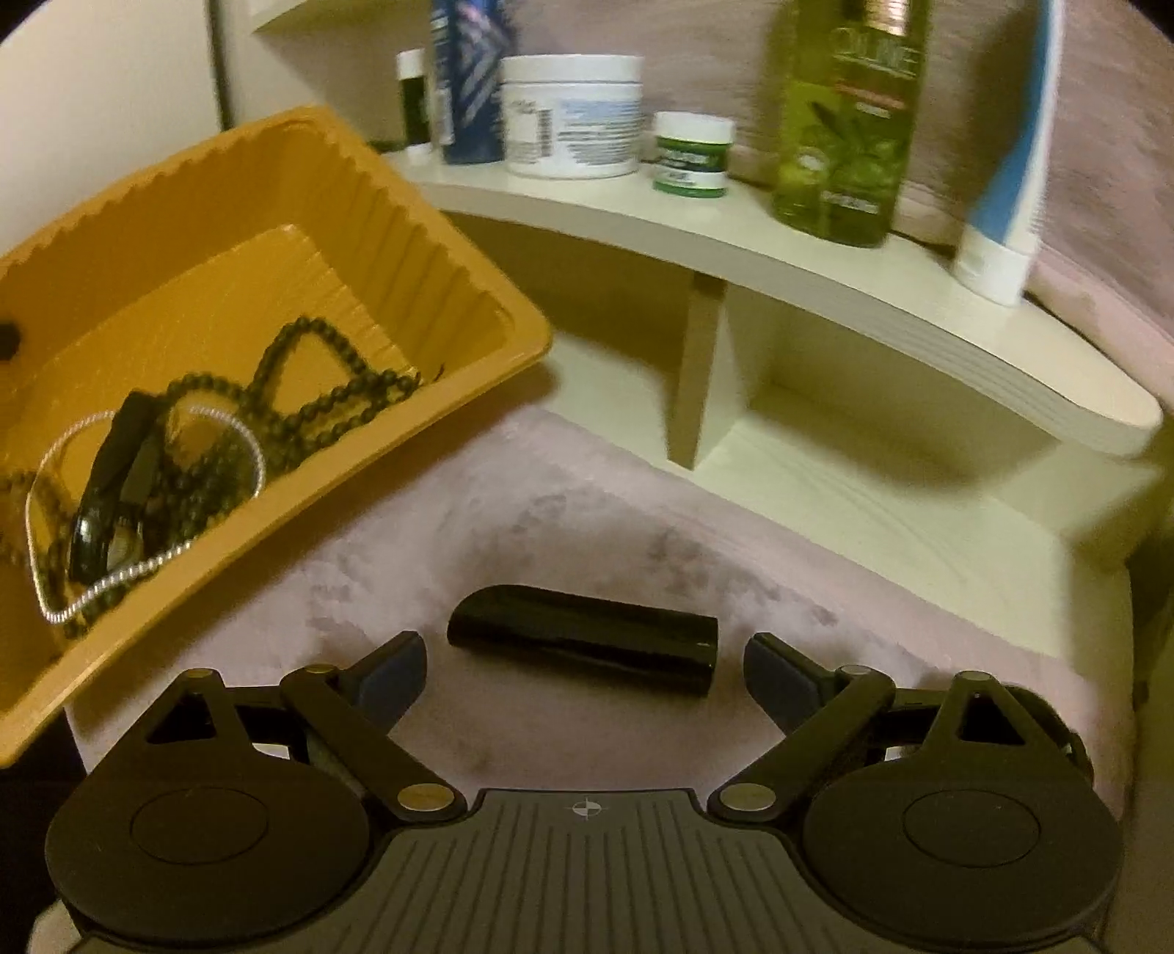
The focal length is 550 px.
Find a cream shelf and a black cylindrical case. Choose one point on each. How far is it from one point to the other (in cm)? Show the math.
Cream shelf: at (844, 279), depth ≈ 13.9 cm
Black cylindrical case: at (584, 646), depth ≈ 15.1 cm
Gap in the image plane ≈ 13.1 cm
Depth gap = 15.1 - 13.9 = 1.2 cm
Straight-line distance = √(gap in the image plane² + depth gap²) = √(13.1² + 1.2²) = 13.2 cm
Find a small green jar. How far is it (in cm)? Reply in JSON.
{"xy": [694, 155], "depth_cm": 17.6}
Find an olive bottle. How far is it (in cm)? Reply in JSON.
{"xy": [844, 118], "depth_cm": 12.8}
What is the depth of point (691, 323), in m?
0.185
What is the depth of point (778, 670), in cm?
10.6
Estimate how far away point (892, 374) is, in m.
0.228
